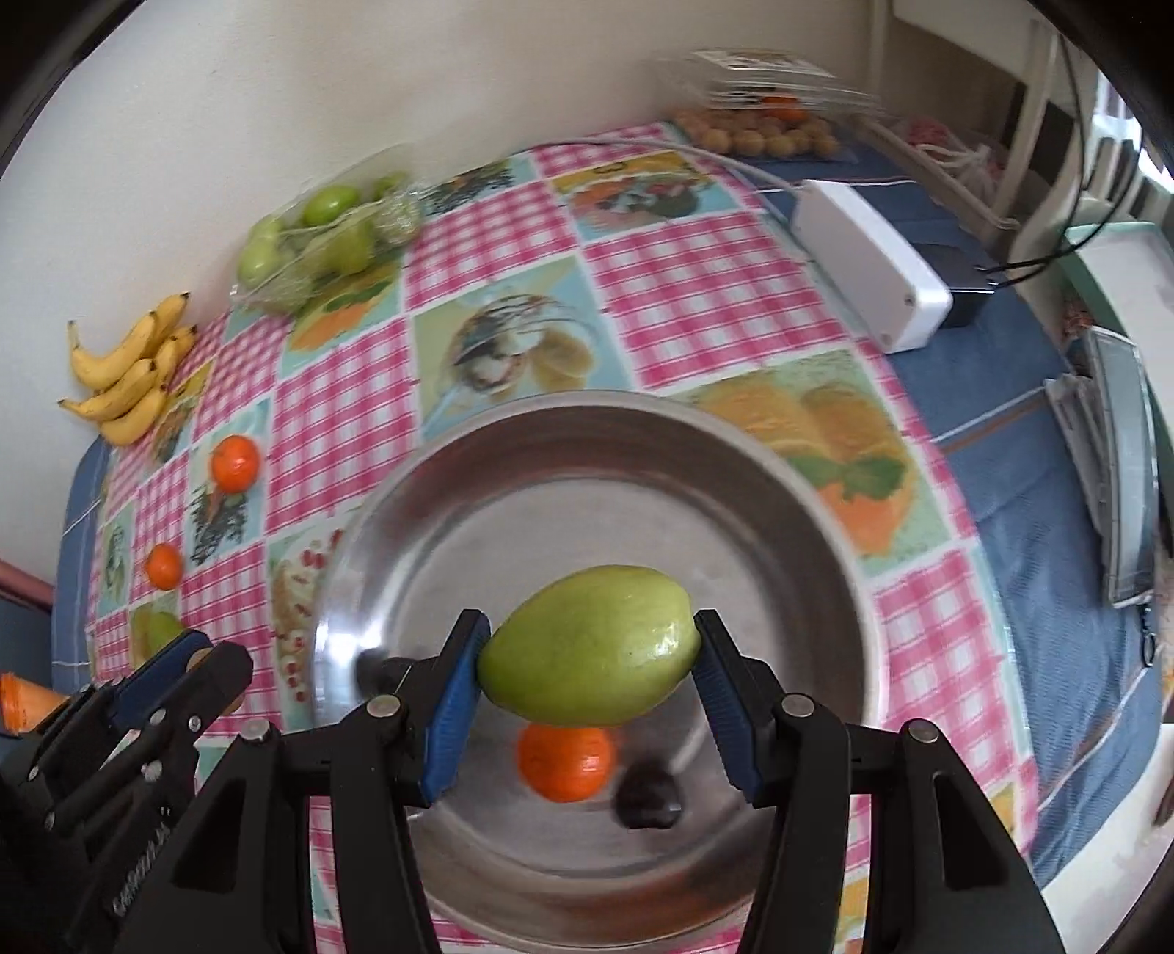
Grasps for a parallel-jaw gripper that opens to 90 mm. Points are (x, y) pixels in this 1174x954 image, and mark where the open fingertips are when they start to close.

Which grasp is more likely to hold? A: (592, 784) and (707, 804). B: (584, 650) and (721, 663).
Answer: A

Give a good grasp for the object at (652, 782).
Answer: [[592, 783], [710, 795]]

